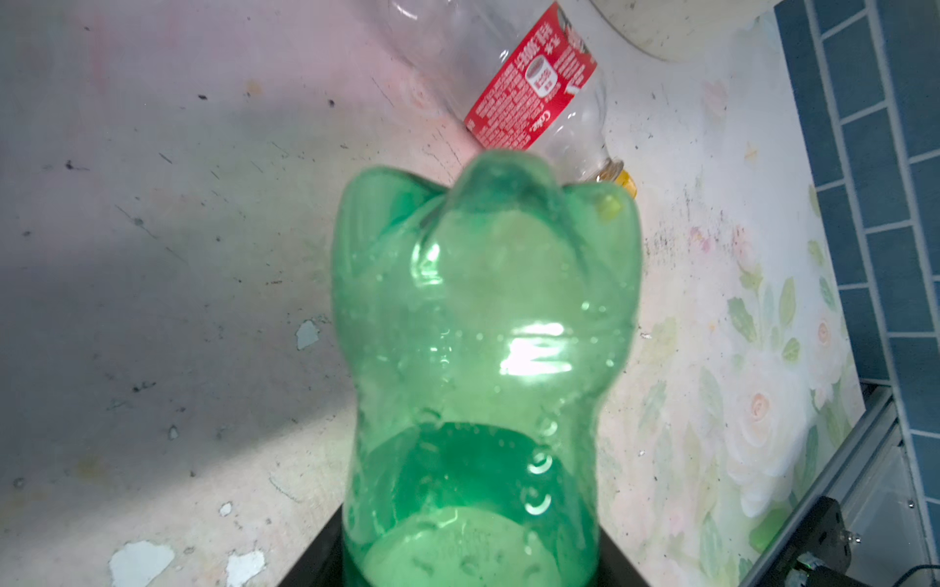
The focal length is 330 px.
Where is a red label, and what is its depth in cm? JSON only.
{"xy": [550, 66], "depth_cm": 14.1}
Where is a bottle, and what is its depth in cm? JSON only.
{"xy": [494, 88], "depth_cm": 14.6}
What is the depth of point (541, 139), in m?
0.154
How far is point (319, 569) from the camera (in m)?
0.071
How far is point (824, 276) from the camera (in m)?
0.371
